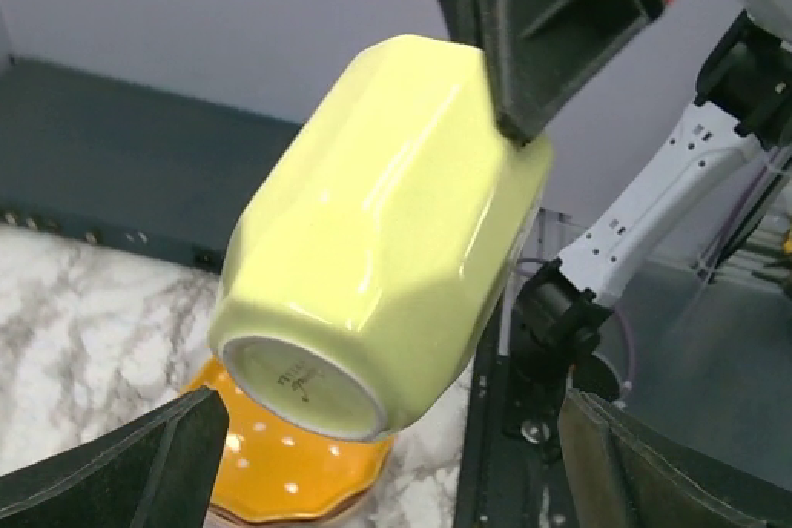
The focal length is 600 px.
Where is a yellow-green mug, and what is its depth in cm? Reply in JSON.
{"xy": [376, 243], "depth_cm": 14.7}
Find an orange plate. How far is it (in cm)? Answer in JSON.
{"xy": [281, 473], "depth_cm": 50.8}
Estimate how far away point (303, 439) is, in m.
0.532
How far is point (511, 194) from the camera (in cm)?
17.8
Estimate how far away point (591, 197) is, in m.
0.884
